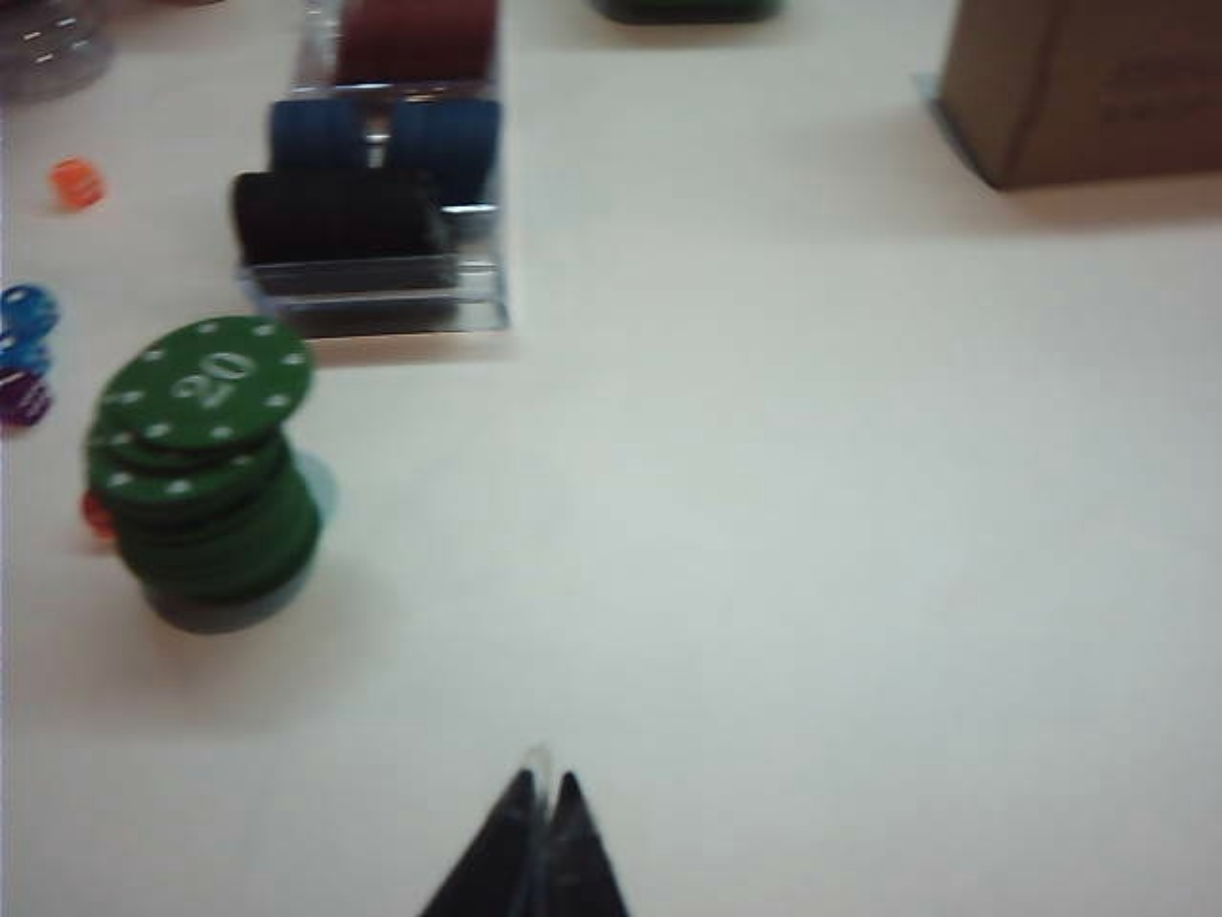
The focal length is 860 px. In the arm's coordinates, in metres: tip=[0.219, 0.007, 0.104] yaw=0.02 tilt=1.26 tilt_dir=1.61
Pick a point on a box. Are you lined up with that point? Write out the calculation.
Box: at (1081, 88)
Going straight down, the gripper lands: below the image
Error right in the image ≈ 0.151 m
Error up in the image ≈ 0.247 m
Image right, in the arm's axes = (cos(yaw), sin(yaw)) = (cos(0.02), sin(0.02)) = (1.000, 0.020)
Image up, in the arm's axes = (-sin(yaw), cos(yaw)) = (-0.020, 1.000)
Move = error right × image right + error up × image up = 0.151 × (1.000, 0.020) + 0.247 × (-0.020, 1.000) = (0.146, 0.250) m
Goal = tip + move = (0.219, 0.007) + (0.146, 0.250) = (0.365, 0.257) m
Distance to move = √(0.146² + 0.250²) = 0.290 m
Lined up (within 0.02 m)? 0.290 ≥ 0.02, so no
